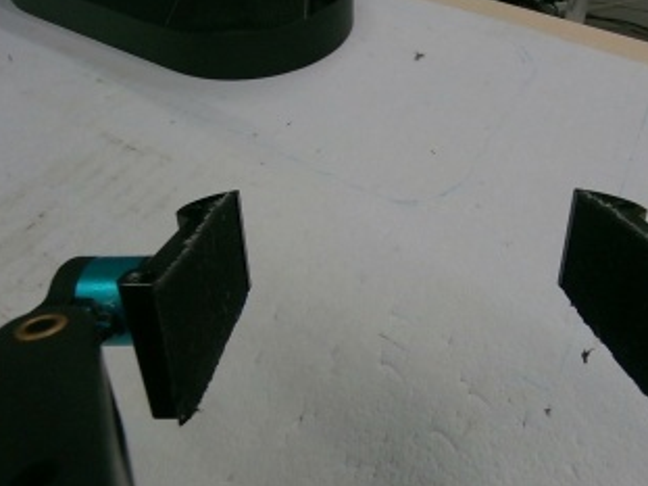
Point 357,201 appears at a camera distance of 21.9 cm.
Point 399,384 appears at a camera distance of 16.2 cm.
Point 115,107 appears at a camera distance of 27.7 cm.
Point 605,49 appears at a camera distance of 29.7 cm.
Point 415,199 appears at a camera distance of 21.7 cm.
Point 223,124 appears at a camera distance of 26.1 cm.
